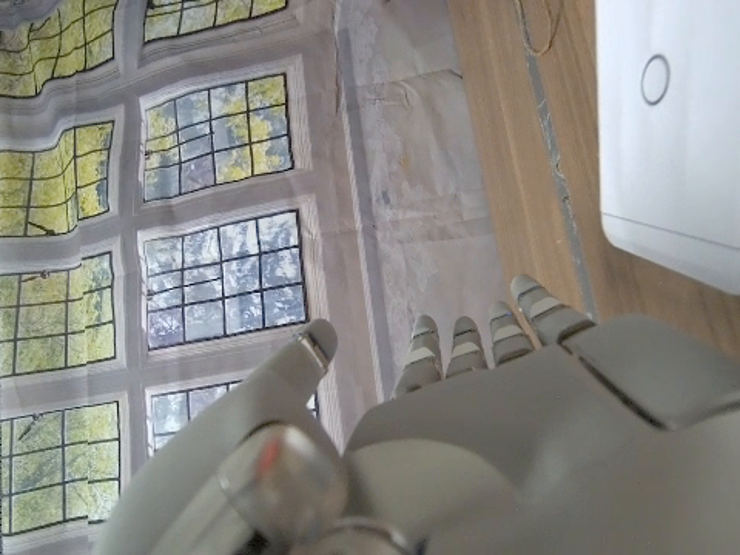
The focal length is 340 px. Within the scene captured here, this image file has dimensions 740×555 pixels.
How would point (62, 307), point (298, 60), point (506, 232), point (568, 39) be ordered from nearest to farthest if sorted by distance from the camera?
point (568, 39) < point (506, 232) < point (298, 60) < point (62, 307)

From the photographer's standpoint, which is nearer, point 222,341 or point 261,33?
point 222,341

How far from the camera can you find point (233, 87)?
611 mm

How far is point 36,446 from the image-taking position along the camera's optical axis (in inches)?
24.42

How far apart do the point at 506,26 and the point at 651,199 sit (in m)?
0.27

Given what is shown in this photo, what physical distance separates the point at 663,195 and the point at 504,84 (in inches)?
11.25

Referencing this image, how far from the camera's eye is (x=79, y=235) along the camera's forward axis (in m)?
0.66

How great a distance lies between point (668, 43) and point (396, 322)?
0.42 meters

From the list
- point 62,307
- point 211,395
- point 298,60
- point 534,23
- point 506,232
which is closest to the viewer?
point 534,23

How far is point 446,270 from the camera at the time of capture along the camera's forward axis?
498 mm

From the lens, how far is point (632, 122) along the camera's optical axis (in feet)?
0.38

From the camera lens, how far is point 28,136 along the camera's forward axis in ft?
2.46

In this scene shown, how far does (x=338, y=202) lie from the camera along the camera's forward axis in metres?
0.54

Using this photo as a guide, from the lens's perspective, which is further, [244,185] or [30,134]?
[30,134]

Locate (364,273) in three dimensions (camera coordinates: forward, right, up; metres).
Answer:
(0.514, -0.005, 0.005)

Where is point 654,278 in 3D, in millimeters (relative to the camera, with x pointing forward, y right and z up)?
(158, 144, 0)

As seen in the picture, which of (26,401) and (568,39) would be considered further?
(26,401)

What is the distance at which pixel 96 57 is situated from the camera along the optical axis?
71.4 centimetres

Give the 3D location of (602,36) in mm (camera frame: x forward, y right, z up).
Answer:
(127, 91, 87)

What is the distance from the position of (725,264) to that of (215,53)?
0.74 metres

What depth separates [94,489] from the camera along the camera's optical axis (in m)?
0.58

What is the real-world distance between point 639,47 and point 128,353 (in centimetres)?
69.2

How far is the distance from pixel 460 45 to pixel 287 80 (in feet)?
0.92
